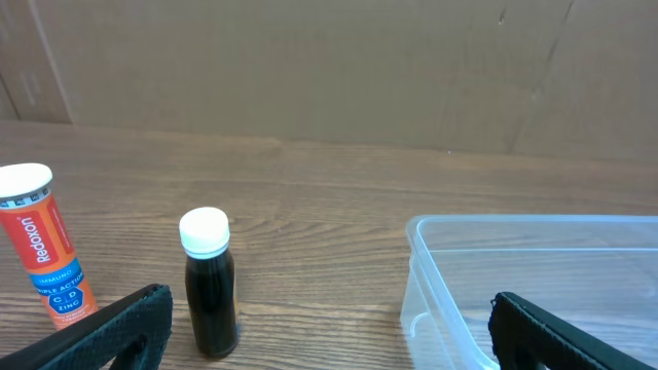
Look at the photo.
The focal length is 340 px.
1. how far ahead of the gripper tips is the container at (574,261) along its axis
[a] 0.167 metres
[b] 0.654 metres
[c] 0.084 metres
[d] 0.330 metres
a
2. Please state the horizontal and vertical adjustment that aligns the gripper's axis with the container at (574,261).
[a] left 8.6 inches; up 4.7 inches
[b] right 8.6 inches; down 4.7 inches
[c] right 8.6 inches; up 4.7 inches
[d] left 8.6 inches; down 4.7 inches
b
